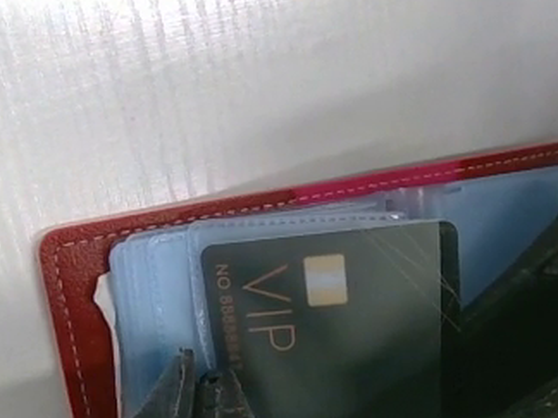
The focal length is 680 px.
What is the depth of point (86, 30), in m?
0.131
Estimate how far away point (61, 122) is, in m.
0.134
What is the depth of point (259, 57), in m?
0.147
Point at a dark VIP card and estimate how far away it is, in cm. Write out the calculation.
Pixel: (331, 324)
Opposite edges: (212, 338), (457, 326)
Apparent size = sqrt((457 - 212)^2 + (338 - 326)^2) = 245 px
Actual size ≈ 5.4 cm
Distance from the camera = focal length * actual size / apparent size = 680 * 5.4 / 245 = 15.0 cm
